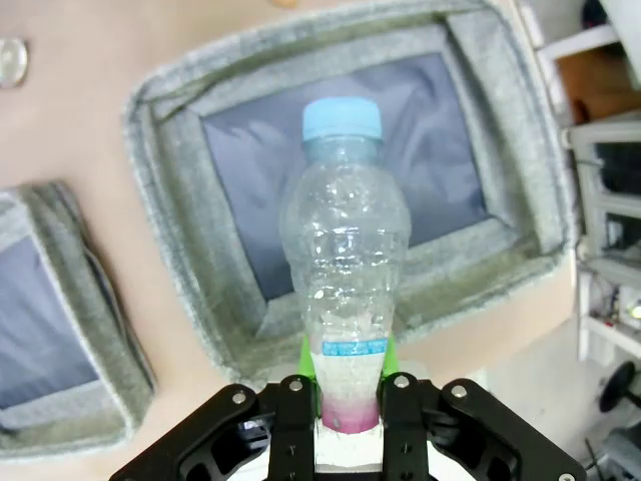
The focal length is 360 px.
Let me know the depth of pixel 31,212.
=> approximately 20.1 centimetres
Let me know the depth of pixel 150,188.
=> approximately 21.1 centimetres
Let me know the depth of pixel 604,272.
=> approximately 118.9 centimetres
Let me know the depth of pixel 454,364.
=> approximately 35.0 centimetres
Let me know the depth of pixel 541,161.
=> approximately 24.1 centimetres
